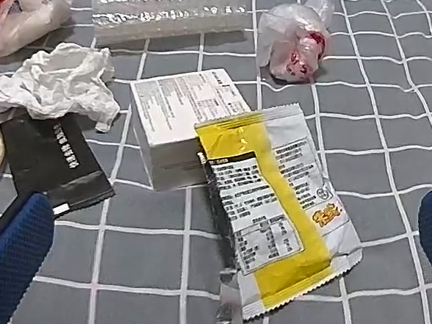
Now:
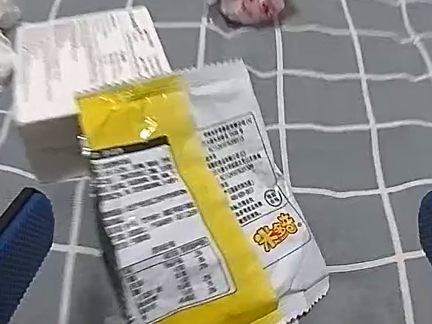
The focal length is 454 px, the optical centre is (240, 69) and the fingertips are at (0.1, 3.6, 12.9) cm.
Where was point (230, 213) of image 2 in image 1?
[297, 202]
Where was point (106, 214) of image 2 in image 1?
[222, 198]
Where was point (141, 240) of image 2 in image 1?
[245, 215]
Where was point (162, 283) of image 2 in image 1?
[258, 243]
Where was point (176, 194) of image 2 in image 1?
[263, 188]
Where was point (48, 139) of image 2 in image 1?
[171, 157]
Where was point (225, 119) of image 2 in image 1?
[290, 141]
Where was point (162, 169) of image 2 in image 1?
[253, 172]
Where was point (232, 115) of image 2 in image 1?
[294, 139]
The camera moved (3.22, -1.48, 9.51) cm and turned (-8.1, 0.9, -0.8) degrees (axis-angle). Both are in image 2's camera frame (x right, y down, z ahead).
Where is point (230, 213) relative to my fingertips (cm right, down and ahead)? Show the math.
Same point in image 1: (297, 202)
Lens distortion: small
With the camera's turn undone = (297, 202) rotated by (8.1, -0.9, 0.8) degrees = (287, 135)
Parallax in y = 135 - 213 = -78 px
Pixels from centre = 135 - 69 = 66 px
Depth = (focal length · move down - pixels from centre · move ahead) / parallax = (454 · (-1.48) - 66 · 9.51) / (-78) = (-671.92 - 627.66) / (-78) = -1299.58 / (-78) = 16.7 cm
Right of the camera ≈ -0.4 cm
Down from the camera ≈ 5.5 cm
From the fingertips = (right, down, depth) - fingertips = (-0.4, 5.5, 16.7) - (0.1, 3.6, 12.9) = (-0.5, 1.9, 3.8) cm
Is that point where the fingertips would close? no
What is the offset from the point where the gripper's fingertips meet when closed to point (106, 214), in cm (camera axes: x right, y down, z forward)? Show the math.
Same point in image 1: (222, 198)
Lens distortion: too large to triangulate
Depth by eye ≈ 14.4 cm
Right of the camera ≈ -4.6 cm
Down from the camera ≈ 4.9 cm
From the fingertips = (right, down, depth) - fingertips = (-4.6, 4.9, 14.4) - (0.1, 3.6, 12.9) = (-4.7, 1.3, 1.5) cm
Is that point where the fingertips would close? maybe
